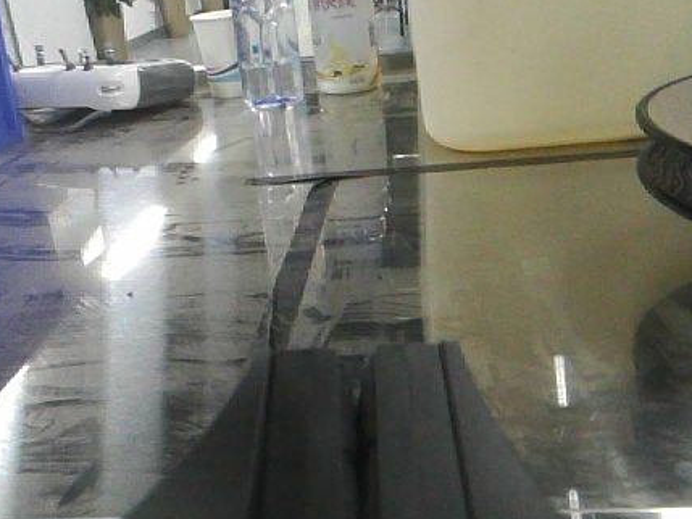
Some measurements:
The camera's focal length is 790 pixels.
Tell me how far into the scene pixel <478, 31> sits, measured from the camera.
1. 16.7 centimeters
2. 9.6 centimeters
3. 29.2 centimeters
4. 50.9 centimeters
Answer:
4
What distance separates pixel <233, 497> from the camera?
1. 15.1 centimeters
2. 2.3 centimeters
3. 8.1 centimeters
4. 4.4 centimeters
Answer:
3
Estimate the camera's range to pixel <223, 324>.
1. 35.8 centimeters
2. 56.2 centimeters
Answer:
1
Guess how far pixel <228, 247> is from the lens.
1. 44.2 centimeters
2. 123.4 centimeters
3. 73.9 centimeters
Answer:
1
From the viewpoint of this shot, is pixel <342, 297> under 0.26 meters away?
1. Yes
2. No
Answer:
2
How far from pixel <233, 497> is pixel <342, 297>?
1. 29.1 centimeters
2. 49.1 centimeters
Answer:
1
